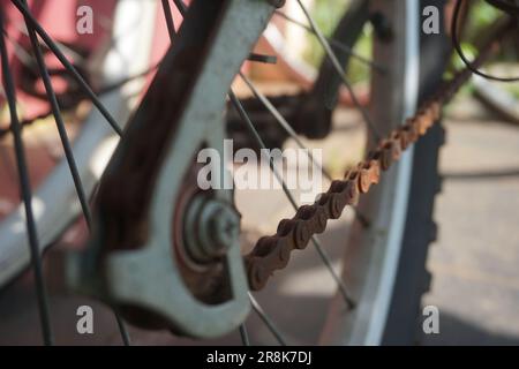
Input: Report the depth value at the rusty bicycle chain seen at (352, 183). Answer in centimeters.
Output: ~57.2 centimetres
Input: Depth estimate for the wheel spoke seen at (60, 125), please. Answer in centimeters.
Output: ~54.0 centimetres
